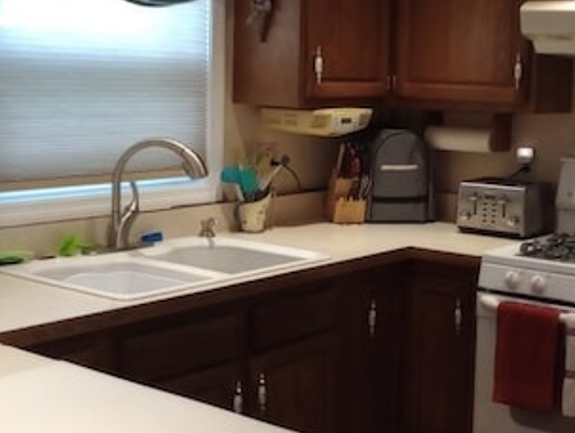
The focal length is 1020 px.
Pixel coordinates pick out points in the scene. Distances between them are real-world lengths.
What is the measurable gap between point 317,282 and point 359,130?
0.99 meters

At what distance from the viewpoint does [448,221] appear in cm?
400

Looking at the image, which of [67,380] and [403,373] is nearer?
[67,380]

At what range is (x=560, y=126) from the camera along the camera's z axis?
12.2 ft

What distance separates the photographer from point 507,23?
3537mm

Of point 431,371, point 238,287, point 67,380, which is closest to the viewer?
point 67,380

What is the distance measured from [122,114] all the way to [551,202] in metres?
1.58

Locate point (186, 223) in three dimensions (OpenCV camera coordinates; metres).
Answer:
(-0.34, 0.02, 3.49)

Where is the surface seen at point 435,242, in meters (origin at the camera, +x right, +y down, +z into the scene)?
(0.51, 0.09, 3.51)

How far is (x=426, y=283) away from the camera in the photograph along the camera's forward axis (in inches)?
136

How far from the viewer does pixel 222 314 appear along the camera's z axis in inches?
111

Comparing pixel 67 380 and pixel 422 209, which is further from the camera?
pixel 422 209

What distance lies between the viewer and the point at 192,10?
3.54m

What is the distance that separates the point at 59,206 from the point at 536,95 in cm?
164

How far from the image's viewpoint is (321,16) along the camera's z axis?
3541 mm

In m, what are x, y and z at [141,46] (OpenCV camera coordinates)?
(-0.48, -0.56, 3.39)

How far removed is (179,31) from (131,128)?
384 mm

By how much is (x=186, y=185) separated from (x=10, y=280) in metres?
0.90

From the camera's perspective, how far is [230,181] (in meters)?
3.62

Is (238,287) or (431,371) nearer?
(238,287)

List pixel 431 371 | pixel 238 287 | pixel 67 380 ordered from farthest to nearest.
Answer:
pixel 431 371
pixel 238 287
pixel 67 380

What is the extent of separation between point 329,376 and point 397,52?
1310 millimetres

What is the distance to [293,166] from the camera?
3.92m
